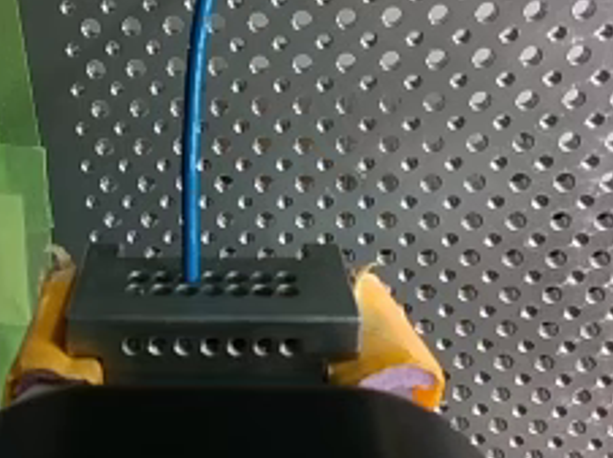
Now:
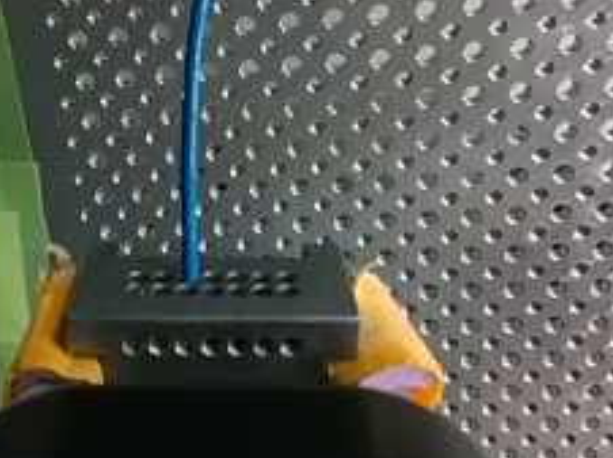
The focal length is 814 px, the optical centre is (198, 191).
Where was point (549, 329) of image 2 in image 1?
[542, 333]
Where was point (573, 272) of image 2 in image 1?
[569, 279]
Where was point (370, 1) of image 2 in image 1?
[383, 3]
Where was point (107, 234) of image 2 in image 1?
[111, 222]
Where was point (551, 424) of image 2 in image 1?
[540, 427]
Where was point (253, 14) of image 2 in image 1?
[267, 11]
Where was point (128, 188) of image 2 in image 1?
[134, 177]
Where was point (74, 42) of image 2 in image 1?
[87, 29]
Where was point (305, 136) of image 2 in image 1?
[312, 134]
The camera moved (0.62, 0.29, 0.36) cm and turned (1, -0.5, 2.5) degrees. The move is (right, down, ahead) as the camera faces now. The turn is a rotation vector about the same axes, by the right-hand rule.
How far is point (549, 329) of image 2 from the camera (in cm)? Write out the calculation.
In image 1: (542, 333)
Lens distortion: small
Corrected for the turn = (542, 333) rotated by (-1, 0.5, -2.5) degrees = (558, 333)
Disparity in x = 558 - 549 = 9 px, too small to triangulate
Depth by eye ≈ 41.2 cm
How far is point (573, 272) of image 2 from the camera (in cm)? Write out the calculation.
In image 1: (569, 279)
Lens distortion: small
Corrected for the turn = (569, 279) rotated by (-1, 0.5, -2.5) degrees = (582, 277)
Disparity in x = 582 - 573 = 9 px, too small to triangulate
Depth by eye ≈ 39.9 cm
